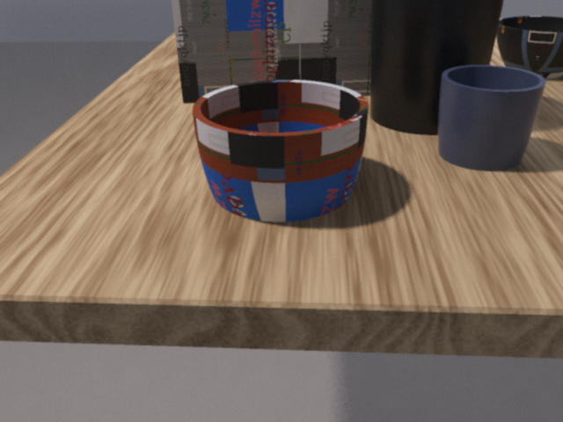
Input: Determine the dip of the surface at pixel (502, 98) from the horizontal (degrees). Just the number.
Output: 89
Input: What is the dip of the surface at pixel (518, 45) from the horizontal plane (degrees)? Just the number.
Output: 77
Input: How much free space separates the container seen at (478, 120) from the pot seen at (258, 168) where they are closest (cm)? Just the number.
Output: 6.5
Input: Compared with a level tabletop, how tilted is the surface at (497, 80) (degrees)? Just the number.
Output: 88
